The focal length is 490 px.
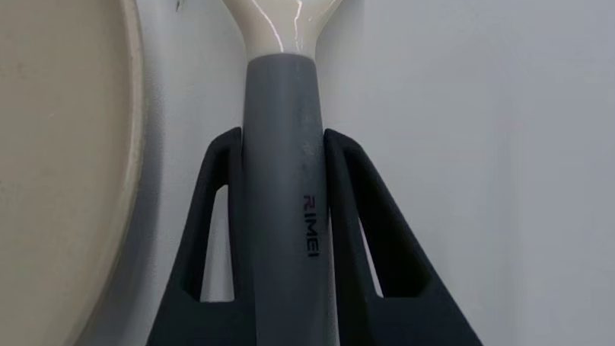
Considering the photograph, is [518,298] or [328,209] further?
[518,298]

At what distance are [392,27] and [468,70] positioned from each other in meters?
0.031

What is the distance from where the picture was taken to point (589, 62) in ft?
0.621

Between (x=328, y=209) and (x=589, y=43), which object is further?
(x=589, y=43)

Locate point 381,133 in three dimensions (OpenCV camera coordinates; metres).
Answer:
(0.023, -0.013, 0.162)

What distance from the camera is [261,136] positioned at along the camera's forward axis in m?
0.117

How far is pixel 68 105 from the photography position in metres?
0.128

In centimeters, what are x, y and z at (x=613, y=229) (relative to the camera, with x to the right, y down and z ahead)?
(10.7, 2.0, 18.5)

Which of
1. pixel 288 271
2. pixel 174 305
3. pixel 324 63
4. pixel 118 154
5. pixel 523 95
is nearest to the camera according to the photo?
pixel 174 305

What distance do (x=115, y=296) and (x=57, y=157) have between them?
0.041m

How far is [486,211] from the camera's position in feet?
0.559

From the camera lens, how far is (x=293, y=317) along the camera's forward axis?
10.4 centimetres

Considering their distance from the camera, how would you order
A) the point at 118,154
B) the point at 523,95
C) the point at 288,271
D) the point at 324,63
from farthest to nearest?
the point at 523,95
the point at 324,63
the point at 118,154
the point at 288,271

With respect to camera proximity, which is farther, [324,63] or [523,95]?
[523,95]

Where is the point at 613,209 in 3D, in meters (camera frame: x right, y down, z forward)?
(0.107, 0.013, 0.186)

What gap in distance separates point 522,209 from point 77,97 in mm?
147

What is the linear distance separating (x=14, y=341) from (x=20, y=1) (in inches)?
3.58

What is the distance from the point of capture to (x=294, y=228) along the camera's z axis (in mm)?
109

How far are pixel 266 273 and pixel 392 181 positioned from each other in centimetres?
6.7

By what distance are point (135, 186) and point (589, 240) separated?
0.506ft

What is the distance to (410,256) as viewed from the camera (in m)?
0.091

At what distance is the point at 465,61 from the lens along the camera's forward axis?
0.570ft

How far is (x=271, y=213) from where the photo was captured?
11.0 cm
